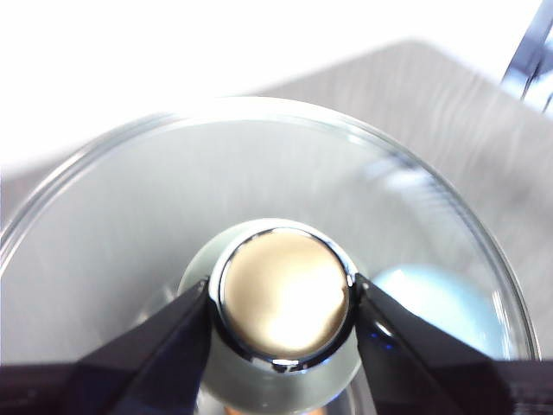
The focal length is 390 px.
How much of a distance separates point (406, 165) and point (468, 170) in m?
0.52

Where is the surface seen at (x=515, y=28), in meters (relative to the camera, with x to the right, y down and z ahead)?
(0.788, -0.610, 1.332)

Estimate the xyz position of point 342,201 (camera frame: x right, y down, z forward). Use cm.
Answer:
(10.1, -1.2, 66.1)

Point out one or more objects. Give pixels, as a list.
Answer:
- round clear glass lid (259,251)

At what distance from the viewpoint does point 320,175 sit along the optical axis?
2.280ft

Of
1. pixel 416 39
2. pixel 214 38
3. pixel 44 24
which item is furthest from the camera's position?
pixel 416 39

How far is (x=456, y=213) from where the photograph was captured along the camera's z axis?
236 millimetres

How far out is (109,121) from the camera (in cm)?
68.3

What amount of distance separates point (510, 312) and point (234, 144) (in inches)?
23.96

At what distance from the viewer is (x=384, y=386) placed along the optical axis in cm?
9.8

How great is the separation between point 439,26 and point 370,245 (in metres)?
0.78

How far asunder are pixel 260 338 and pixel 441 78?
97.0 cm

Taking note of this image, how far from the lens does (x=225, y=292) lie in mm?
106

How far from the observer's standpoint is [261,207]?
0.64 metres

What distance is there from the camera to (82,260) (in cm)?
56.1

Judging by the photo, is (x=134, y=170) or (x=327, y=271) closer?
(x=327, y=271)

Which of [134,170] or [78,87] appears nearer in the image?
[78,87]

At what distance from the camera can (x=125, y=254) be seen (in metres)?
0.57
